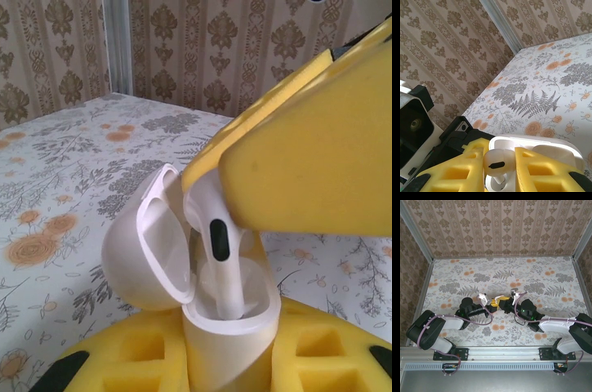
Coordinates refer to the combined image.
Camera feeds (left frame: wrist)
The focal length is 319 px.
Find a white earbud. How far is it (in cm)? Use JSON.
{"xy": [220, 241], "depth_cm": 6.0}
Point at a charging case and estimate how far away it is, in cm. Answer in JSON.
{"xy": [228, 344], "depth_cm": 6.0}
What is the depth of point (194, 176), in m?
0.07
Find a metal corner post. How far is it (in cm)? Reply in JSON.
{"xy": [118, 49], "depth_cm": 75.3}
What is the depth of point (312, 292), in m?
0.29
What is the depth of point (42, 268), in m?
0.29
